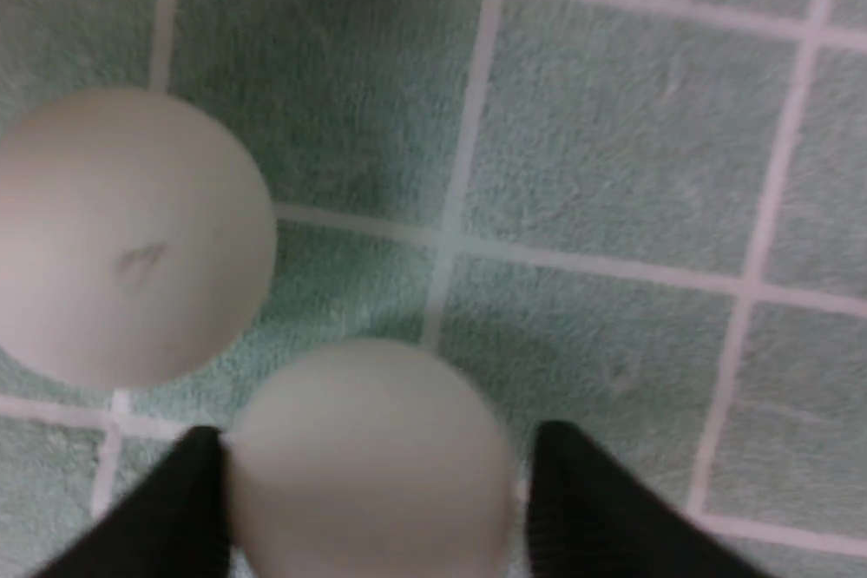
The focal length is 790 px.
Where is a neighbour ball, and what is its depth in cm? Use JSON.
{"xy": [113, 234], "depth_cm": 8.8}
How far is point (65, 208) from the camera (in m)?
0.089
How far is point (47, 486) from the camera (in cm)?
13.4
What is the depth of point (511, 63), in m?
0.121
